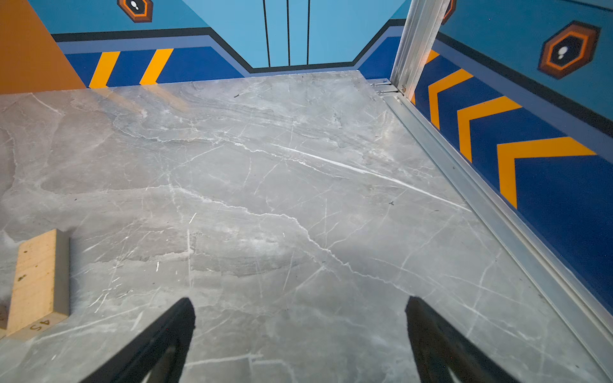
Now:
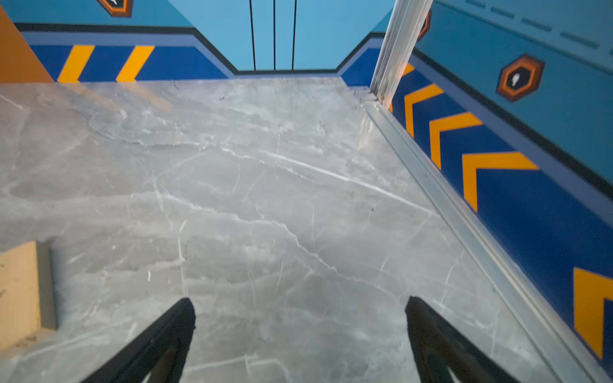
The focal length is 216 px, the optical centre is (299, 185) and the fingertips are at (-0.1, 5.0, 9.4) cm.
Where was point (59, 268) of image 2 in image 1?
[76, 256]
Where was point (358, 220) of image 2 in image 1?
[375, 214]
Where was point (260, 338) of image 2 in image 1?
[265, 335]
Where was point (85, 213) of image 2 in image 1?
[103, 205]
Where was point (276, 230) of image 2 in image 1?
[286, 224]
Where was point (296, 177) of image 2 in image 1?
[309, 170]
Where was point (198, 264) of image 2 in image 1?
[205, 256]
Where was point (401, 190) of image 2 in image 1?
[424, 183]
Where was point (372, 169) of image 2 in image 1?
[392, 161]
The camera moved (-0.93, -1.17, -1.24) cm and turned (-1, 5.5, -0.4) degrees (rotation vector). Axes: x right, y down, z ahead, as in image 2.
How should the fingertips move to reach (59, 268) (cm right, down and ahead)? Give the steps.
Same point in image 1: (76, 256)
Lens distortion: small
With the camera's turn undone = (76, 256) rotated by (1, -5.5, 0.4) degrees = (29, 258)
Shift in x = 29 − 59 = -30 px
Pixels from centre = 29 − 299 = -270 px
Depth = (focal length × move right − pixels from centre × move ahead) / shift = (216 × (-0.93) − (-270) × (-1.24)) / (-30) = (-200.88 − 334.8) / (-30) = -535.68 / (-30) = 17.9 cm
Right of the camera ≈ -20.0 cm
Down from the camera ≈ 6.5 cm
From the fingertips = (right, down, depth) − fingertips = (-20.0, 6.5, 17.9) − (-0.1, 5.0, 9.4) = (-19.9, 1.5, 8.5) cm
Is that point where the fingertips would close? no
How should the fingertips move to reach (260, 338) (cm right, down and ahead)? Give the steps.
Same point in image 1: (265, 335)
Lens distortion: small
With the camera's turn undone = (265, 335) rotated by (1, -5.5, 0.4) degrees = (243, 332)
Shift in x = 243 − 260 = -17 px
Pixels from centre = 243 − 299 = -56 px
Depth = (focal length × move right − pixels from centre × move ahead) / shift = (216 × (-0.93) − (-56) × (-1.24)) / (-17) = (-200.88 − 69.44) / (-17) = -270.32 / (-17) = 15.9 cm
Right of the camera ≈ -2.9 cm
Down from the camera ≈ 10.6 cm
From the fingertips = (right, down, depth) − fingertips = (-2.9, 10.6, 15.9) − (-0.1, 5.0, 9.4) = (-2.8, 5.6, 6.5) cm
Is that point where the fingertips would close? no
